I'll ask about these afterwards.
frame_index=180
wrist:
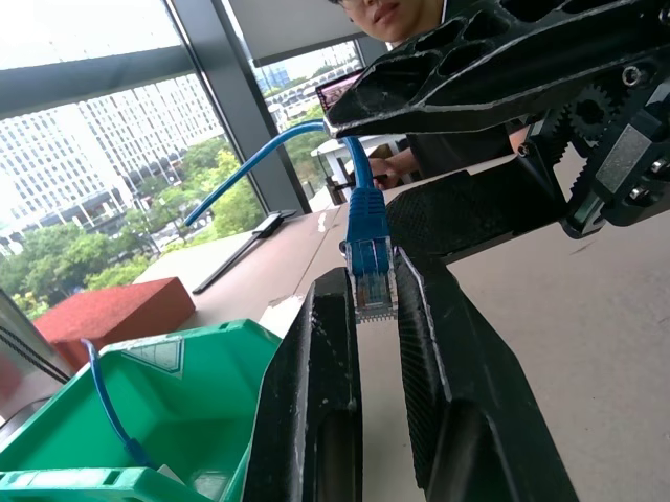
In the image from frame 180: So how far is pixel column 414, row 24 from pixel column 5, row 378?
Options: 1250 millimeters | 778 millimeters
778 millimeters
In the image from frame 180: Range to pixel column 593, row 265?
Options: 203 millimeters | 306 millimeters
306 millimeters
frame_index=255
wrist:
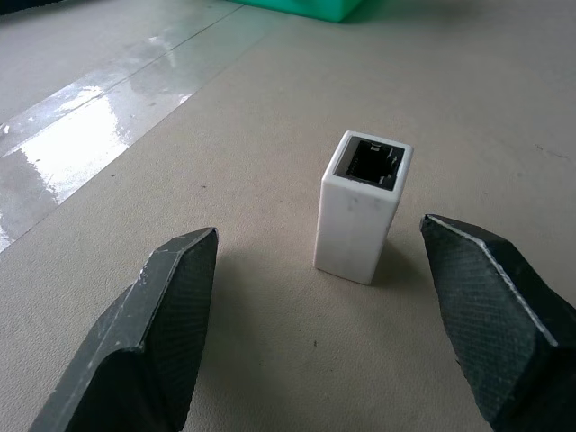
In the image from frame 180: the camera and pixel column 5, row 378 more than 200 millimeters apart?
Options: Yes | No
Yes
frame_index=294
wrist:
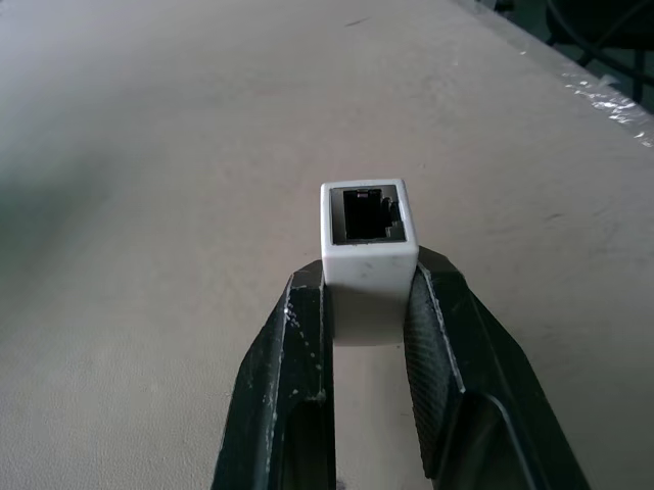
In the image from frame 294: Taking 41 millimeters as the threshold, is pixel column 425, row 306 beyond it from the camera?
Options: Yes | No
Yes
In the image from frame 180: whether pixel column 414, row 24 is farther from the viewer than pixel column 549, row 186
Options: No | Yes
Yes
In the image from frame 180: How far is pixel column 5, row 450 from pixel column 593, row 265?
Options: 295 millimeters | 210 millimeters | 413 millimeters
413 millimeters
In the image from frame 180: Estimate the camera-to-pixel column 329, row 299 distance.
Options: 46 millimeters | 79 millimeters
79 millimeters
